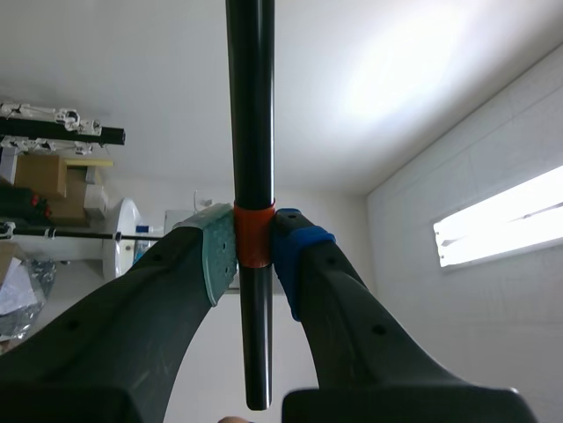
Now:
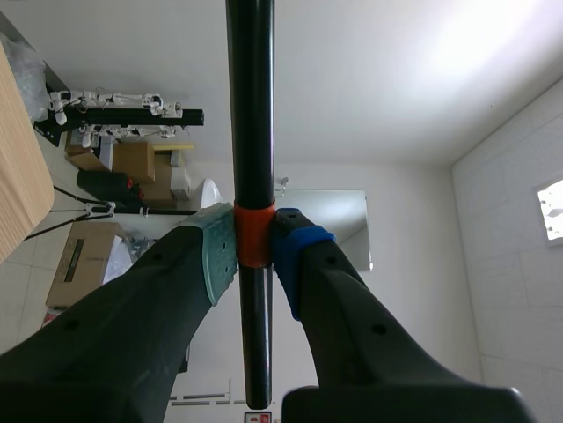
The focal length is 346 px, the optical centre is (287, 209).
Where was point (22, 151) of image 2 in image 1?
out of view
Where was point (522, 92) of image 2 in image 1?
[422, 137]
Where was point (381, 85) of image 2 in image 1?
[302, 120]
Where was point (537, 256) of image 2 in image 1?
[432, 281]
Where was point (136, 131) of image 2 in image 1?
[47, 145]
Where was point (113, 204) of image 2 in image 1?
[12, 225]
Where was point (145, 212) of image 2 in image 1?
[51, 234]
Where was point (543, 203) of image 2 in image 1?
[437, 234]
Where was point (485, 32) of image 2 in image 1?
[390, 85]
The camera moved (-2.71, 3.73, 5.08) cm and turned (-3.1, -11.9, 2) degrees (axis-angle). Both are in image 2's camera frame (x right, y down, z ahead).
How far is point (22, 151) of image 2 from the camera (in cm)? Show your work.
Match in image 1: out of view, so can't triangulate
Depth by eye ≈ 47.0 cm
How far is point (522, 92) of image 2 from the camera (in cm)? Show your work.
Match in image 1: (422, 137)
Lens distortion: small
Corrected for the turn = (422, 137) rotated by (3.1, 11.9, -2) degrees = (513, 101)
Parallax in x = 513 - 522 = -9 px, too small to triangulate
Depth by eye ≈ 174.5 cm
